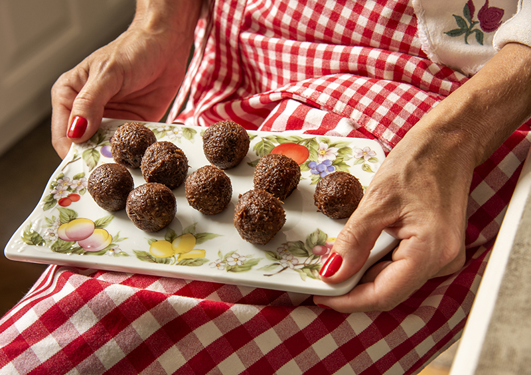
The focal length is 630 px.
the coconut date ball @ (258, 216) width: 3cm
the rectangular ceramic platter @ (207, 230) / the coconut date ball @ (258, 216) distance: 5cm
